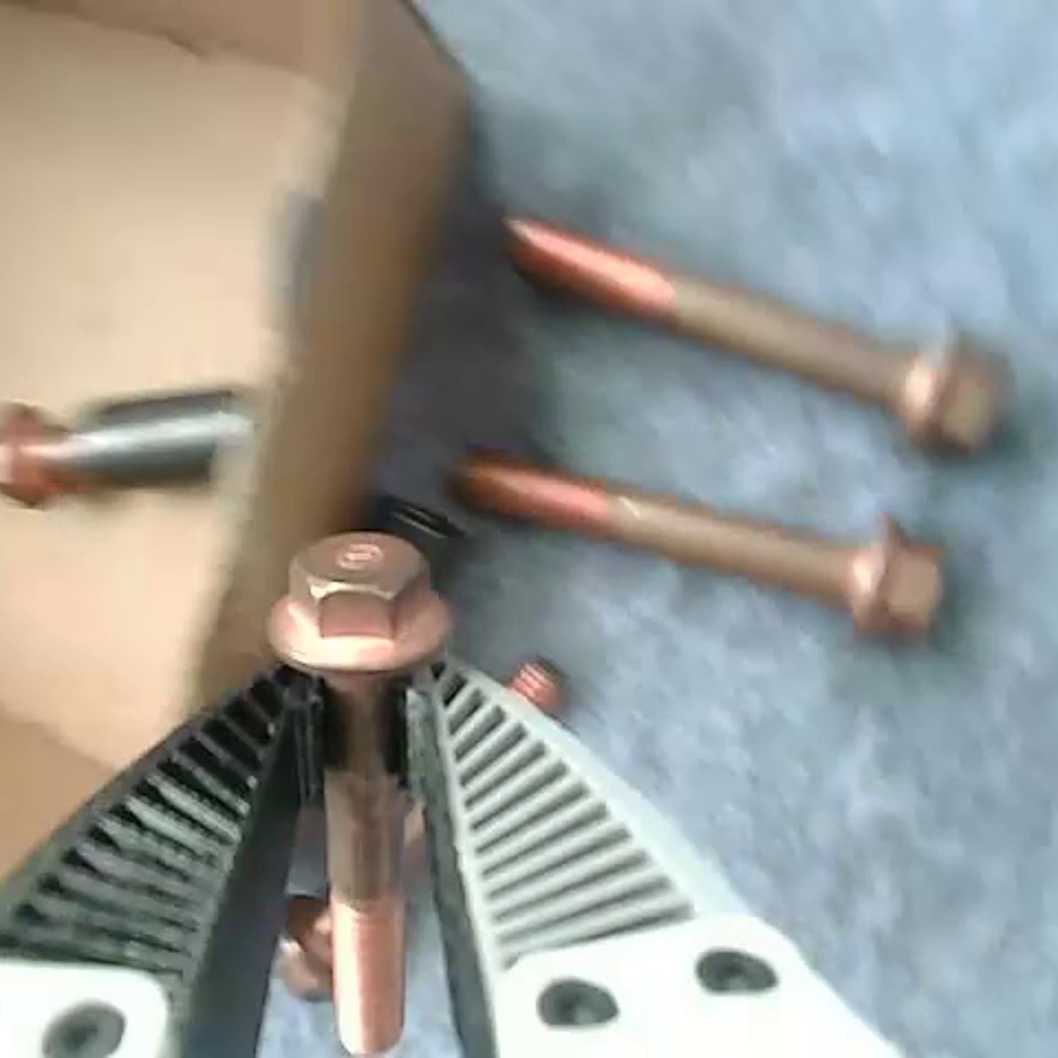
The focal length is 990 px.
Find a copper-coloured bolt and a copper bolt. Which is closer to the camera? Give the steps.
Copper-coloured bolt: pixel (362, 618), depth ≈ 11.6 cm
Copper bolt: pixel (940, 386), depth ≈ 14.1 cm
Depths: 11.6 < 14.1
Closer: copper-coloured bolt
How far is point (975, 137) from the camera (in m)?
0.147
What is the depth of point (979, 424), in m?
0.139
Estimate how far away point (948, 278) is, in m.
0.150
